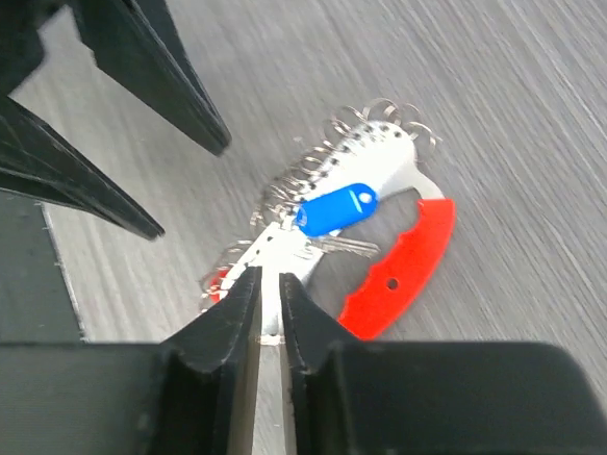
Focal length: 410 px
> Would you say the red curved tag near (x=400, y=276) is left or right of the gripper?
Right.
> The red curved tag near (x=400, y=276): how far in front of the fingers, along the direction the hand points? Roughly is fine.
Approx. 4 cm.
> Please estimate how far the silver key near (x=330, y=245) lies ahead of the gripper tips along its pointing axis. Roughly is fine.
Approx. 7 cm.
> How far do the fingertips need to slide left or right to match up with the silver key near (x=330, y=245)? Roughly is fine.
Right by 3 cm.
